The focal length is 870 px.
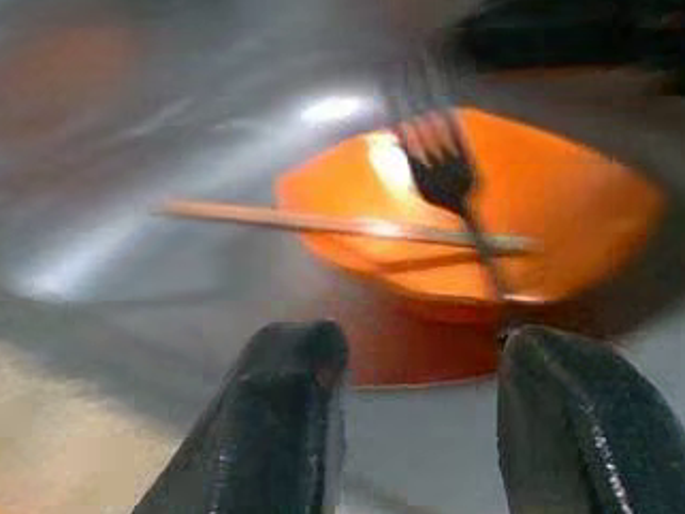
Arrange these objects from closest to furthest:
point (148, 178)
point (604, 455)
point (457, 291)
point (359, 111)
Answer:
point (604, 455)
point (457, 291)
point (148, 178)
point (359, 111)

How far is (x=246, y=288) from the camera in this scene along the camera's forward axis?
1.582 ft

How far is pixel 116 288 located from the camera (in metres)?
0.484

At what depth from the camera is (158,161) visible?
529 mm

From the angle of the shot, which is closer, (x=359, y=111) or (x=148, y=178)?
(x=148, y=178)

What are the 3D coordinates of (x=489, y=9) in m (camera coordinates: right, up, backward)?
(0.052, 0.087, -0.304)

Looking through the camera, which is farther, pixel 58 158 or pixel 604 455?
pixel 58 158

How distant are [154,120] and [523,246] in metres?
0.231

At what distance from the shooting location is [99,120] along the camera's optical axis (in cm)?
48.6

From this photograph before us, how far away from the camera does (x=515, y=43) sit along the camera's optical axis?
11.50 inches

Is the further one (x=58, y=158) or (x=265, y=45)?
(x=265, y=45)

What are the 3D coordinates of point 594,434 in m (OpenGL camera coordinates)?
(0.021, -0.015, -0.072)

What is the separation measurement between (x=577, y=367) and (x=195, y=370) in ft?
0.394

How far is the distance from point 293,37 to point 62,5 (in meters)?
0.188

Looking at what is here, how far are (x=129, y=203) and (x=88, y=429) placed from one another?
0.356 m

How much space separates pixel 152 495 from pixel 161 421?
0.106 m

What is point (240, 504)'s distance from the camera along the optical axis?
0.214 ft

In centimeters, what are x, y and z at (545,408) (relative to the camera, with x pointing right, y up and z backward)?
(1.9, -1.4, -8.1)

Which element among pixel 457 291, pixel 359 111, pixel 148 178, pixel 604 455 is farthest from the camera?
pixel 359 111

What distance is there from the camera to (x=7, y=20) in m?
0.421

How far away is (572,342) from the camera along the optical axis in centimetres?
9.0

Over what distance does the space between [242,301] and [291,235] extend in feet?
0.173

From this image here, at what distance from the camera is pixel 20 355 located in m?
0.191
